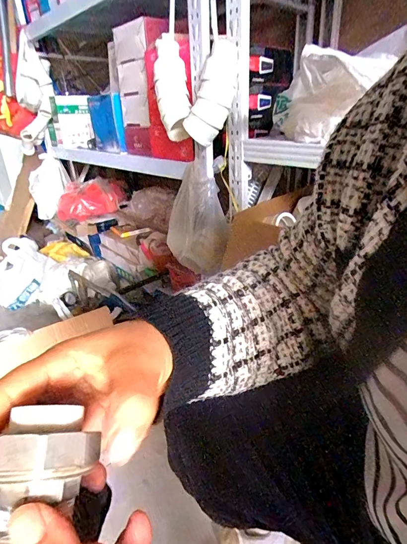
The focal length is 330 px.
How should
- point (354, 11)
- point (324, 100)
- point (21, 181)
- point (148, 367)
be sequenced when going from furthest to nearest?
1. point (21, 181)
2. point (354, 11)
3. point (324, 100)
4. point (148, 367)

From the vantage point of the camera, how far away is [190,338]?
9.79 inches

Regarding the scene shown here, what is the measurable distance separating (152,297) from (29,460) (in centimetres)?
105.8

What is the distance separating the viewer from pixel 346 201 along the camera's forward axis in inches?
9.05

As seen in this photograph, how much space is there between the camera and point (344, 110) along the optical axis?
62.1 centimetres

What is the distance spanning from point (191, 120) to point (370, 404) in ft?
2.34

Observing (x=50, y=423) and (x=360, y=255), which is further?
(x=360, y=255)

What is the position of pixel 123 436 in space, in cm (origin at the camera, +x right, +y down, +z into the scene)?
(-3.6, 7.4, 15.1)

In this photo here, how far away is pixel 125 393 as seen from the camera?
159 millimetres

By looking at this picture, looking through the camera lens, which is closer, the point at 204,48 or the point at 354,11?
the point at 204,48

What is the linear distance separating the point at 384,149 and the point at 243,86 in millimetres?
676

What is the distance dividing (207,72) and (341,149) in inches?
24.03

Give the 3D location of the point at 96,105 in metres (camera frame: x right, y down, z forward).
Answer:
(-0.385, -0.597, 1.203)

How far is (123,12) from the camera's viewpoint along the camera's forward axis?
3.530ft

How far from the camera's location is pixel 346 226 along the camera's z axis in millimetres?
232

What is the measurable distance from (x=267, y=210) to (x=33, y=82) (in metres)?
1.22

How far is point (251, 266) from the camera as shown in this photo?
331 millimetres

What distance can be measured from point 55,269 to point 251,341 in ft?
3.98

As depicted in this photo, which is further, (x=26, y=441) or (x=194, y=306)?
(x=194, y=306)

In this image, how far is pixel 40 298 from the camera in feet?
4.61

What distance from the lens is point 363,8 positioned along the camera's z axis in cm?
93.8

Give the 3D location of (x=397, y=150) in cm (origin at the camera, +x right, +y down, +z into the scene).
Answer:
(12.1, -7.5, 20.8)

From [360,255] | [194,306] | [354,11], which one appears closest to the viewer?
[360,255]
